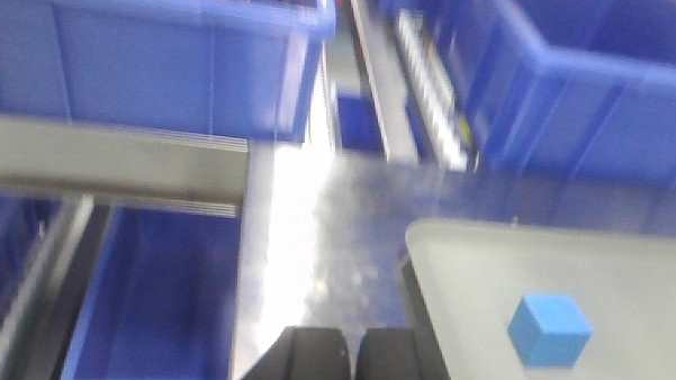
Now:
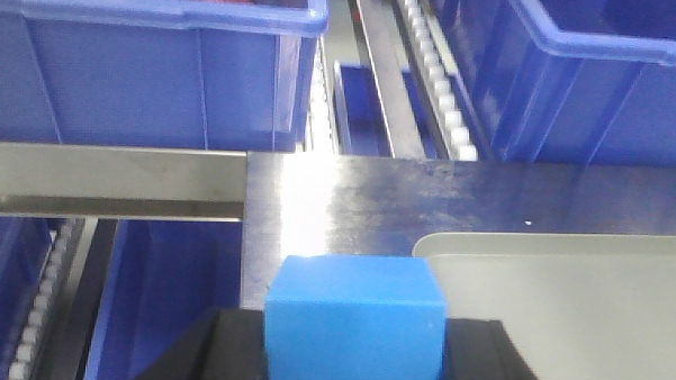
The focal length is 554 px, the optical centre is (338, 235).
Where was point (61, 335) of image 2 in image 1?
[41, 327]
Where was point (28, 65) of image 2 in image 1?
[48, 46]
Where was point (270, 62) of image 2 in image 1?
[279, 60]
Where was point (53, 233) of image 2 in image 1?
[41, 223]
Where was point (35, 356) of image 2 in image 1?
[13, 347]
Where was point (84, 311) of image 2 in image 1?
[67, 305]
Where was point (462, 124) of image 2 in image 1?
[453, 137]
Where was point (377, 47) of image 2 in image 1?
[376, 64]
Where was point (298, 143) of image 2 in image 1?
[298, 142]
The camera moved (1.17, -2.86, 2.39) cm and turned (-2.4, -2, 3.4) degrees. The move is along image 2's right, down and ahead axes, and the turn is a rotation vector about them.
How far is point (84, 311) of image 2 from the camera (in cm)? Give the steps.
In image 1: (67, 305)
Lens distortion: small
Without the rotation = (67, 305) rotated by (2.4, 2, -3.4) degrees = (96, 296)
Disparity in y = 296 − 311 = -15 px
Pixels from centre = 296 − 235 = 61 px
Depth = (focal length × move down − pixels from centre × move ahead) / disparity = (554 × (-2.86) − 61 × 2.39) / (-15) = (-1584.44 − 145.79) / (-15) = -1730.23 / (-15) = 115.3 cm
